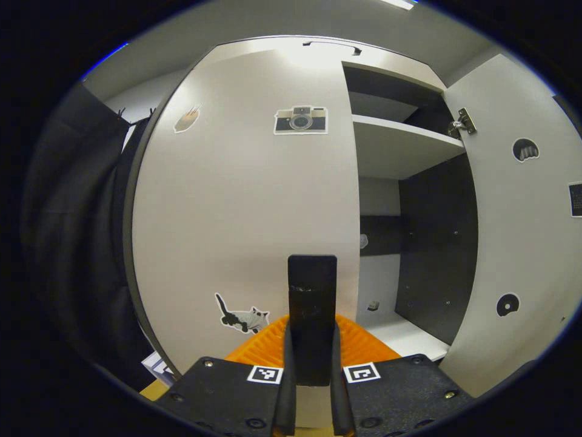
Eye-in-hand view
Query: Estimate how far from the lens the white shelf located at (397, 145) is. [inches] Leave out the unit.
Result: 10.1
Query: The upright black bar handle located at (311, 291) and the surface at (370, 84): which of them is farther from the lens?
Result: surface at (370, 84)
Query: What's the distance from my viewpoint to the surface at (346, 202)? [inches] Leave out the unit.
Result: 7.1
Query: Tell me how far into the scene the surface at (248, 153) sits, measured from the camera. [inches] Leave out the unit.
Result: 7.8
Query: So how far away from us is the surface at (209, 144) in this picture? [inches] Leave out the unit.
Result: 8.1
Query: Which one's nearer, the surface at (342, 242) or the surface at (215, 114)?
Result: surface at (342, 242)
Query: I want to know how far the surface at (445, 115) is from the camera. [inches] Leave out the unit.
Result: 9.2
Query: how far is the upright black bar handle located at (311, 291) from the white shelf located at (397, 145) in real life
[inches] Leave out the unit.
Result: 11.0
